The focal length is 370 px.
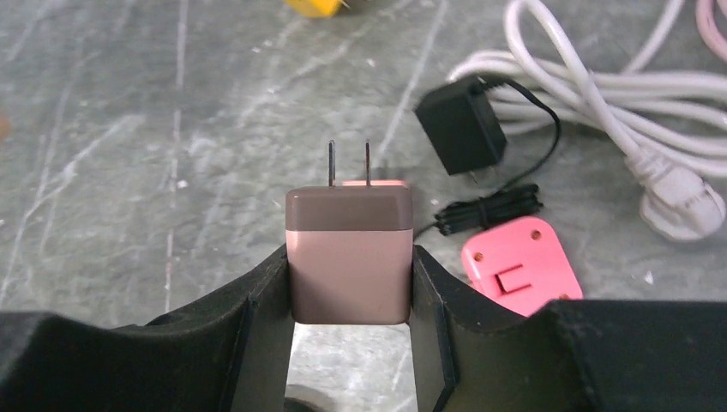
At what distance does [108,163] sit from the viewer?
1.049 ft

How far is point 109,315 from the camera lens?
0.317 m

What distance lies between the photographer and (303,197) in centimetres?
11.6

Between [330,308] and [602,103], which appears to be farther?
[602,103]

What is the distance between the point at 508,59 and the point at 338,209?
0.519 ft

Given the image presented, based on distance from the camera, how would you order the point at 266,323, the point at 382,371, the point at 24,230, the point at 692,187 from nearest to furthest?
the point at 266,323 < the point at 692,187 < the point at 382,371 < the point at 24,230

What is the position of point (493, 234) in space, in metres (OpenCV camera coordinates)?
(0.075, 0.019, 0.226)

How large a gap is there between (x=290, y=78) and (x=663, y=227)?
254 mm

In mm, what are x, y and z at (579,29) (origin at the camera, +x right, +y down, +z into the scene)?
(131, -109, 230)

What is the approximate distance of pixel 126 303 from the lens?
0.313 metres

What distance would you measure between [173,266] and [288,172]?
0.126 meters

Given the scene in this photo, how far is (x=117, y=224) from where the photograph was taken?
12.44 inches

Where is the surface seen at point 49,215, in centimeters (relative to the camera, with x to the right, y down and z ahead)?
(-29.3, 1.1, 33.5)

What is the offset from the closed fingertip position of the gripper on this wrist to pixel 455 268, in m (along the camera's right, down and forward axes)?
(0.062, 0.024, 0.097)

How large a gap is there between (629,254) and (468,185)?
10.3cm

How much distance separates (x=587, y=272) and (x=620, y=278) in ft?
0.060

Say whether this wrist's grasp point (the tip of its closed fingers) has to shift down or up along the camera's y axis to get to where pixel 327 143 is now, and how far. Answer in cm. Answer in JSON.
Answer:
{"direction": "up", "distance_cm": 6.2}

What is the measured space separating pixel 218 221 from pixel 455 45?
0.218 meters

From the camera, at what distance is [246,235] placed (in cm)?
28.5

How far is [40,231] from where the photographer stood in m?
0.337

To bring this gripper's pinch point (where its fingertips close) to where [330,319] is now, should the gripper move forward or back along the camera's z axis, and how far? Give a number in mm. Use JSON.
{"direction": "back", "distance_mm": 27}

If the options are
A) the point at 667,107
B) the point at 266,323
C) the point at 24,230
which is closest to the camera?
the point at 266,323

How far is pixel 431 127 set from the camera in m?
0.213

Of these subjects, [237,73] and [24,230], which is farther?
[24,230]

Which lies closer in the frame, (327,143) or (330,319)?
(330,319)

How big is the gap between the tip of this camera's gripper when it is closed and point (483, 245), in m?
0.109

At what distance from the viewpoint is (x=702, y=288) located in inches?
8.38
